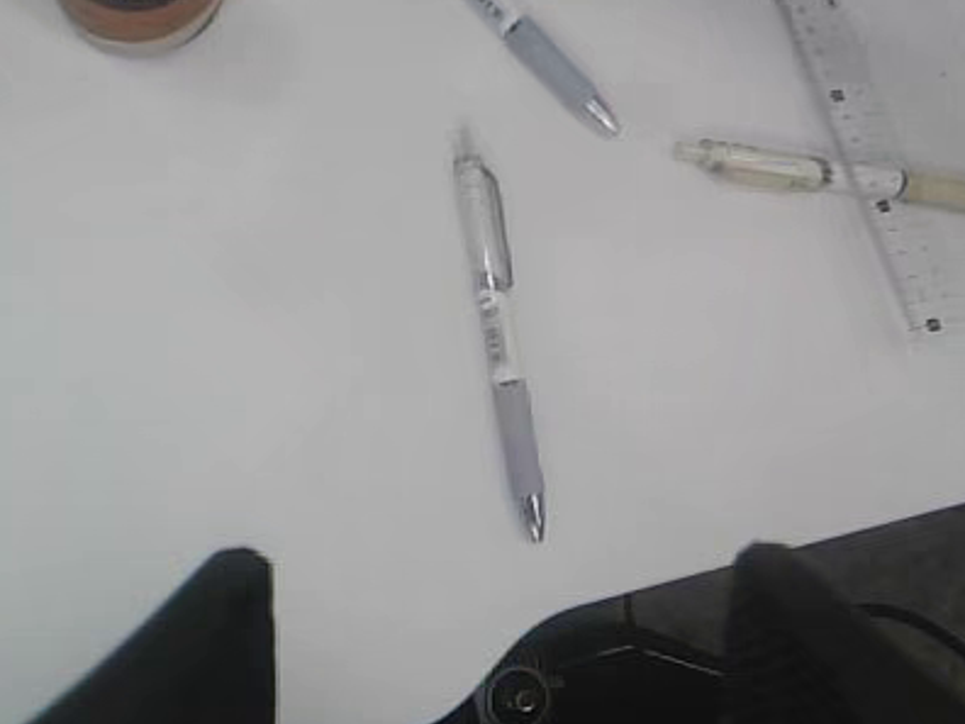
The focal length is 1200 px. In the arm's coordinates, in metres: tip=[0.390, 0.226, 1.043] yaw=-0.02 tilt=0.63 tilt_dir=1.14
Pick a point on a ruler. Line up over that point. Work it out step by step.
Ruler: at (834, 57)
Spot straight below the gripper: (247, 588)
Error right in the image ≈ 0.226 m
Error up in the image ≈ 0.212 m
Image right, in the arm's axes = (cos(yaw), sin(yaw)) = (cos(-0.02), sin(-0.02)) = (1.000, -0.020)
Image up, in the arm's axes = (-sin(yaw), cos(yaw)) = (0.020, 1.000)
Move = error right * image right + error up * image up = 0.226 * (1.000, -0.020) + 0.212 * (0.020, 1.000) = (0.230, 0.207) m
New position = tip + move = (0.390, 0.226) + (0.230, 0.207) = (0.620, 0.433) m
Distance to move = sqrt(0.230^2 + 0.207^2) = 0.309 m
Lined up before the move (within 0.02 m)? 0.309 >= 0.02, so no
